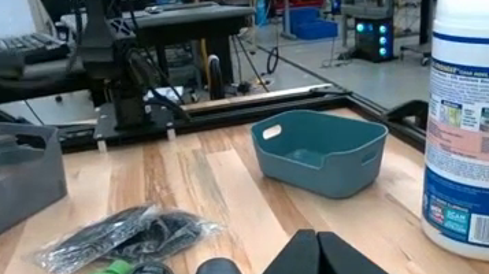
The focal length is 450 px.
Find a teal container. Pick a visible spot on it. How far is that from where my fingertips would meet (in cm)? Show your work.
Where the fingertips would meet: at (316, 250), depth ≈ 10.9 cm
Teal container: at (336, 165), depth ≈ 46.7 cm
Ahead = object depth − fingertip depth = 46.7 − 10.9 = 35.8 cm
Right of the fingertips ≈ 5.5 cm
Down from the fingertips ≈ -2.9 cm
Total distance = √(ahead² + right² + down²) = √(35.8² + 5.5² + (-2.9)²) = 36.3 cm
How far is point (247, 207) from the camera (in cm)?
49.2
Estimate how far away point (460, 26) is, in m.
0.32
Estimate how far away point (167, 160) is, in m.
0.63
